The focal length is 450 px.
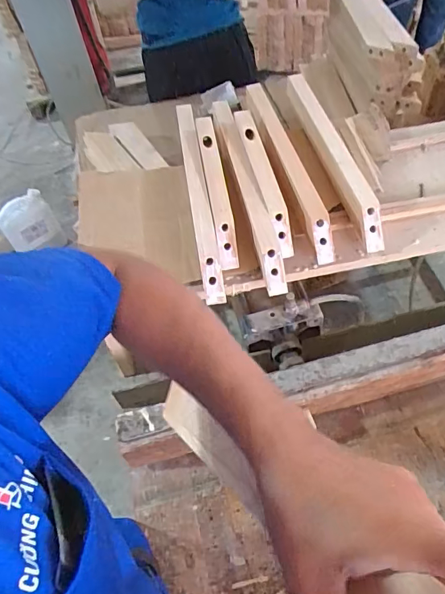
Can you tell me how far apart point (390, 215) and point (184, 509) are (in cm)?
57.2

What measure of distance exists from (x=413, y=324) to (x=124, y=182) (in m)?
0.57

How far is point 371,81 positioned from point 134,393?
3.196ft

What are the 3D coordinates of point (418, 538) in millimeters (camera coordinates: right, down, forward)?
(104, 129, 227)

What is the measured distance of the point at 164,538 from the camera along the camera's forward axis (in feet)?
2.10

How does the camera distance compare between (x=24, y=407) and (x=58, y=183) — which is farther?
(x=58, y=183)

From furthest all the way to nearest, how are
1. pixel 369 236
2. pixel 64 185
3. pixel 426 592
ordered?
pixel 64 185
pixel 369 236
pixel 426 592

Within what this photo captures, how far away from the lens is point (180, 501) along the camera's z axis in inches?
26.55

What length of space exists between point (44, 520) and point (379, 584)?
0.650ft

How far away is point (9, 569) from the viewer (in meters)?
0.23

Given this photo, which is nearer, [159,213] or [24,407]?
[24,407]

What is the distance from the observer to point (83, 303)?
339 mm

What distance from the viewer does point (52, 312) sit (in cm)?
32.3

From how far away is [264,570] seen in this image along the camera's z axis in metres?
0.61

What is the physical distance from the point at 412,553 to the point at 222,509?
48.6 centimetres

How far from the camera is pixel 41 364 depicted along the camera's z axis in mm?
314

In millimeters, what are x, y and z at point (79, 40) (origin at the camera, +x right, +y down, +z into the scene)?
(-529, -952, 1731)

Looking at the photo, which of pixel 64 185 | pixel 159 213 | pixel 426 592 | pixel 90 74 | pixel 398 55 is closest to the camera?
pixel 426 592

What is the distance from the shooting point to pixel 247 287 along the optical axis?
2.271 feet

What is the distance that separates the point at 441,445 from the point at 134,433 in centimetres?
47.7

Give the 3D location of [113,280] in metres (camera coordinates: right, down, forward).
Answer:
(-0.087, -0.013, 0.366)

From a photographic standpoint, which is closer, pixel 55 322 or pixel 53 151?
pixel 55 322

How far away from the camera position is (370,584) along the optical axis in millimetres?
250
